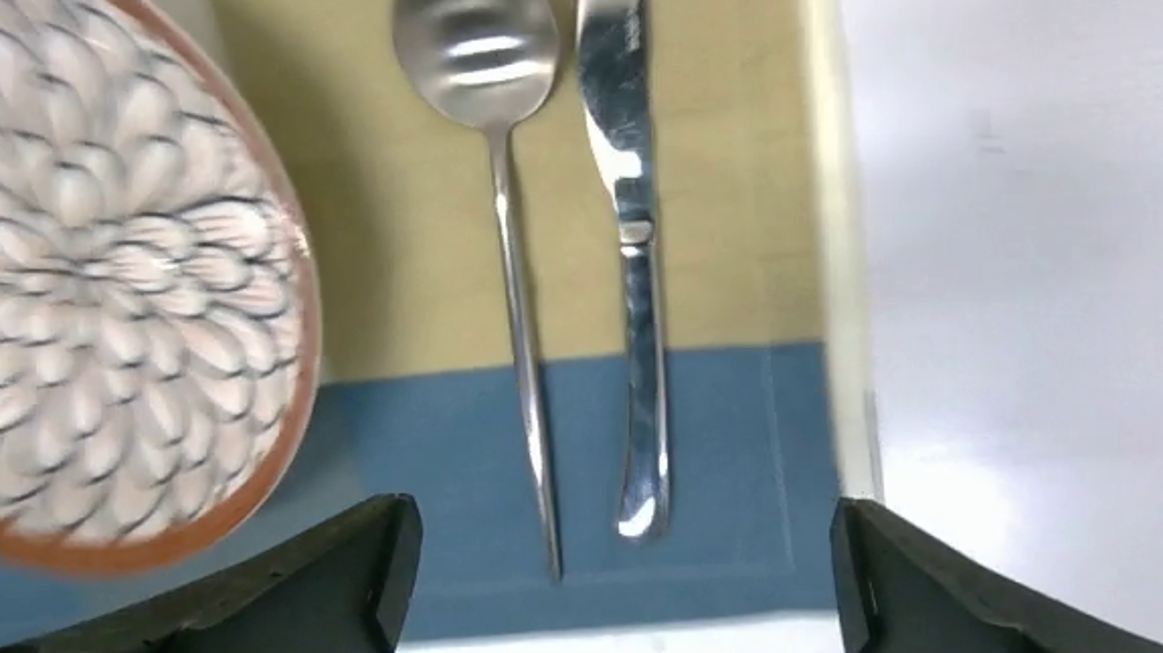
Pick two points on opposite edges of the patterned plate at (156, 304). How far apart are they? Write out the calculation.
Real span ~ 17.9 cm
Edge pixels: (153, 9), (153, 565)
Span in pixels = 565 - 9 = 556 px
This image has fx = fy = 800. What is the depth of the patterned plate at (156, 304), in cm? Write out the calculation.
Distance from the camera = focal length * real span / span in pixels = 800 * 17.9 / 556 = 25.8 cm
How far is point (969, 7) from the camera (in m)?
0.231
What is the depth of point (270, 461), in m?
0.265
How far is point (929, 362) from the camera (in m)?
0.266
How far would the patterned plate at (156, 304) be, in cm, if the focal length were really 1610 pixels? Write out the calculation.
Distance from the camera = focal length * real span / span in pixels = 1610 * 17.9 / 556 = 51.8 cm
